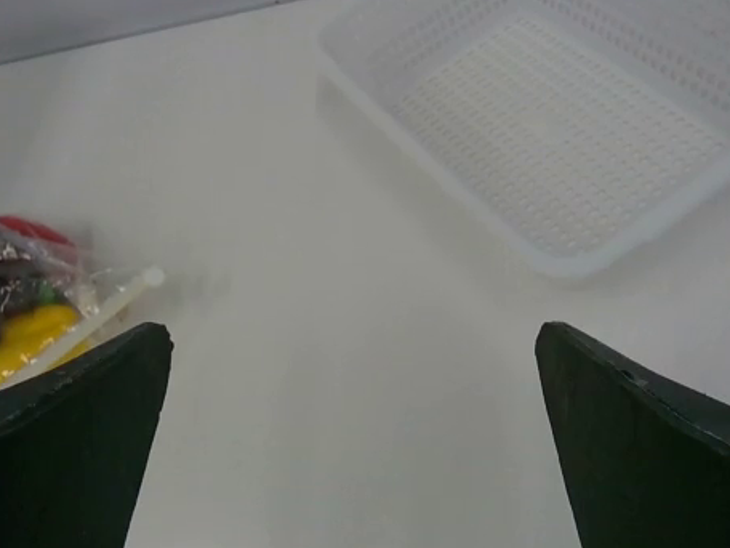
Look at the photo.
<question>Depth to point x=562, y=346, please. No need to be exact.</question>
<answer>133 millimeters</answer>
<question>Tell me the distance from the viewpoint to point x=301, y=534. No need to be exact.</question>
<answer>443 millimeters</answer>
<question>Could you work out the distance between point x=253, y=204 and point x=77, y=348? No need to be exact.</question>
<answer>203 millimeters</answer>
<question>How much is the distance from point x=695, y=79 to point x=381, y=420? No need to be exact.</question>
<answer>372 millimeters</answer>
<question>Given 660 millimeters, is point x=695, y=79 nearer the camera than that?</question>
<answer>Yes</answer>
